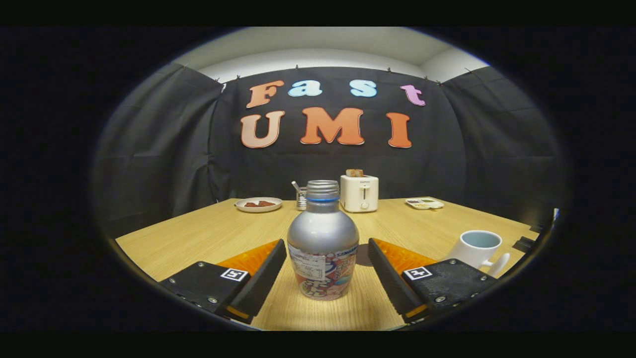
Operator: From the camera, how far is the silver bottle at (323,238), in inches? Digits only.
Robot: 5.0
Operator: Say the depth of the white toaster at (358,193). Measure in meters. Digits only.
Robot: 0.530
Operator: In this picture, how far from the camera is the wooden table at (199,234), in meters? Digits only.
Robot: 0.311
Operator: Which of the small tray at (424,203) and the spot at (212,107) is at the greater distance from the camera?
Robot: spot at (212,107)
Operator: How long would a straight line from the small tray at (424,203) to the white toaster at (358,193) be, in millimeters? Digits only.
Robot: 302
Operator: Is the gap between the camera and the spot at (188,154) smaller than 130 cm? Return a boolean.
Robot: true
